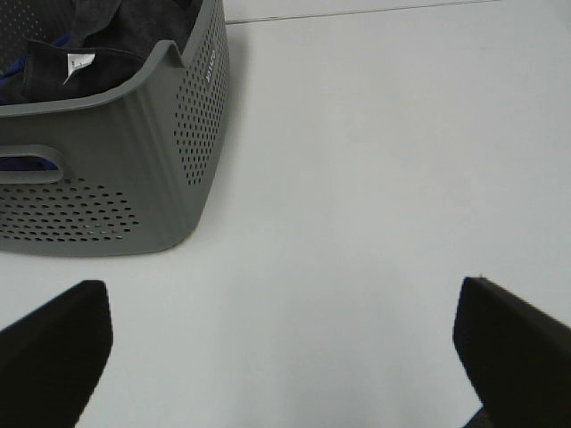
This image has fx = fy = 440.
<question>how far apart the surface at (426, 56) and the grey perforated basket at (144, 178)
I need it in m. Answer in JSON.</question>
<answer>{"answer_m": 0.447}</answer>
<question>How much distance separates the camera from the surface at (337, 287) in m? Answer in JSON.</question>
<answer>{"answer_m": 0.393}</answer>
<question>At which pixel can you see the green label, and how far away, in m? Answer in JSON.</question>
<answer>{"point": null, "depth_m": null}</answer>
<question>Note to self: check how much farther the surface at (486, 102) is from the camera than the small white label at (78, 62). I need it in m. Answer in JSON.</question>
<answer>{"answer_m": 0.110}</answer>
